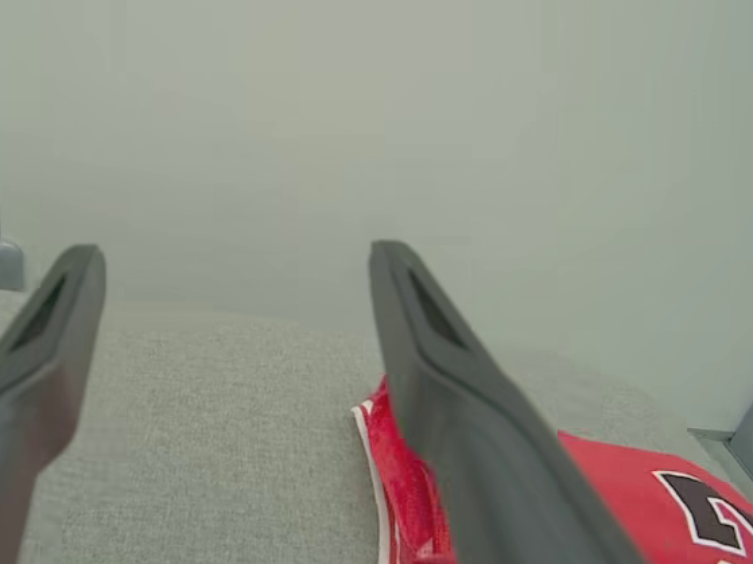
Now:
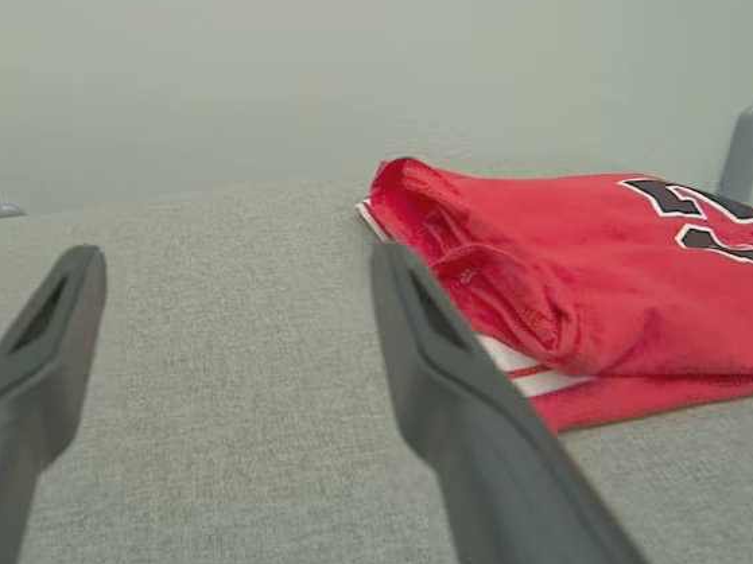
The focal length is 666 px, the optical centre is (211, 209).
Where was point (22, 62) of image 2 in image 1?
[56, 106]
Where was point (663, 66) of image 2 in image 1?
[725, 272]
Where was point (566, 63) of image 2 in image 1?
[622, 245]
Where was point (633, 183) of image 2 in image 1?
[670, 480]
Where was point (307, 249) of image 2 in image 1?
[284, 454]
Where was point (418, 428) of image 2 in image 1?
on the gripper
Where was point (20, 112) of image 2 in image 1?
[42, 154]
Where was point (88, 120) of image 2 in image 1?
[109, 179]
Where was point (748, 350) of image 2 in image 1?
out of view
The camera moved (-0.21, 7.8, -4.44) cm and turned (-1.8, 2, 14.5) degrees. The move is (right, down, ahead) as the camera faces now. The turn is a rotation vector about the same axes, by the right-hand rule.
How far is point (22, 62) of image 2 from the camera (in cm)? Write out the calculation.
Same point in image 1: (56, 106)
Lens distortion: small
With the camera's turn undone = (56, 106) rotated by (1.8, -2, -14.5) degrees = (7, 129)
Shift in y = 129 - 62 = 67 px
Pixels from centre = 129 - 209 = -80 px
Depth = (focal length · move down - pixels from centre · move ahead) / shift = (666 · 7.8 - (-80) · (-4.44)) / 67 = (5194.8 - 355.2) / 67 = 4839.6 / 67 = 72.2 cm
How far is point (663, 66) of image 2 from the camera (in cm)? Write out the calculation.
Same point in image 1: (725, 272)
Lens distortion: too large to triangulate
Depth by eye ≈ 79.5 cm
